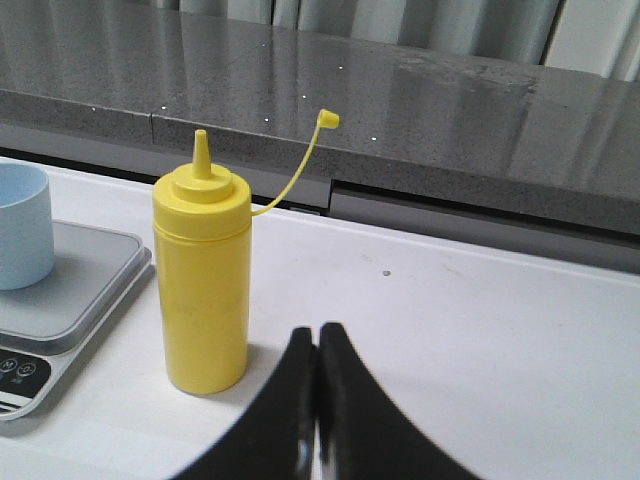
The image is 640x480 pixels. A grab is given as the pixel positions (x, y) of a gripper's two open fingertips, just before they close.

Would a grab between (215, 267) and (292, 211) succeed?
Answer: No

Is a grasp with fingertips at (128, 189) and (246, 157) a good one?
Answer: Yes

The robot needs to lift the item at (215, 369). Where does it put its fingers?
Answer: [[136, 172], [263, 179]]

